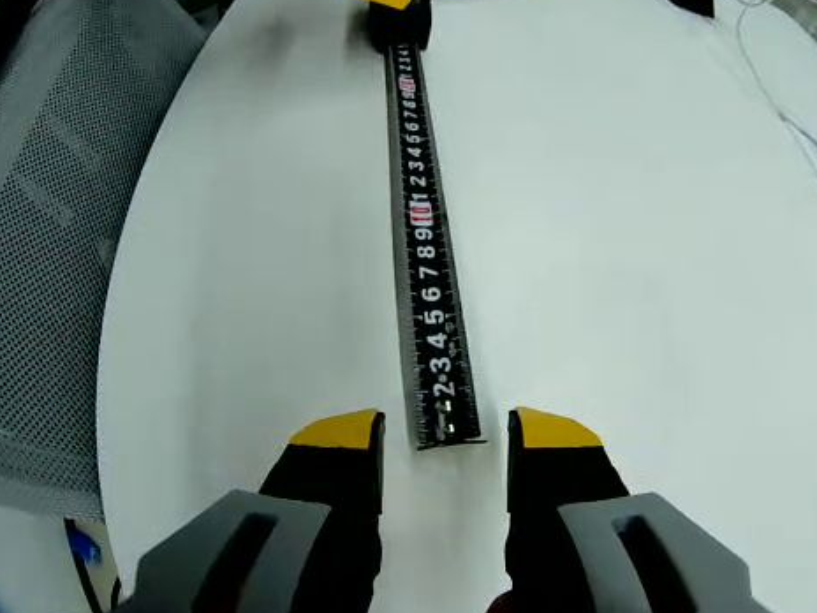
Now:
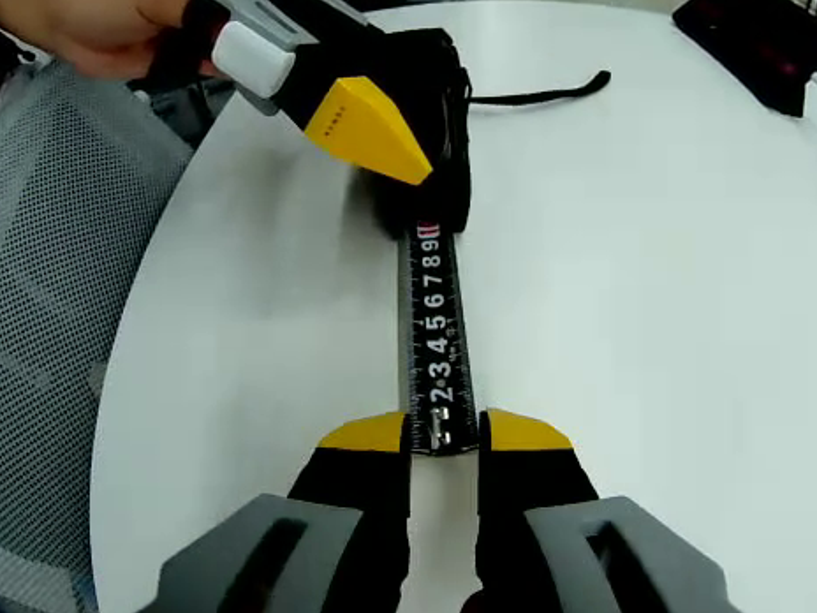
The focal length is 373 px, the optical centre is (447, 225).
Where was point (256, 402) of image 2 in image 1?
[278, 151]
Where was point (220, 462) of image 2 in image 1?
[246, 198]
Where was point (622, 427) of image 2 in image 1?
[542, 149]
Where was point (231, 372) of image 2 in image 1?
[258, 139]
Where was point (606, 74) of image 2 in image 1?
out of view
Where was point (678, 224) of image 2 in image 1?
[581, 54]
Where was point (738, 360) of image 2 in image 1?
[632, 130]
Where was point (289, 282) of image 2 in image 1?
[303, 84]
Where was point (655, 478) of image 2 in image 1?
[574, 184]
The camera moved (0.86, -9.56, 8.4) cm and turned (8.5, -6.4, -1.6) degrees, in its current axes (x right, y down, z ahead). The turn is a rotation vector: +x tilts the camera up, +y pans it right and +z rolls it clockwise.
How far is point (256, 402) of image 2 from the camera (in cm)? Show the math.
Match in image 1: (278, 151)
Lens distortion: too large to triangulate
Depth by eye ~ 13.9 cm
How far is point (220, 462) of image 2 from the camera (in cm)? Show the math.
Match in image 1: (246, 198)
Lens distortion: too large to triangulate
Depth by eye ~ 11.9 cm
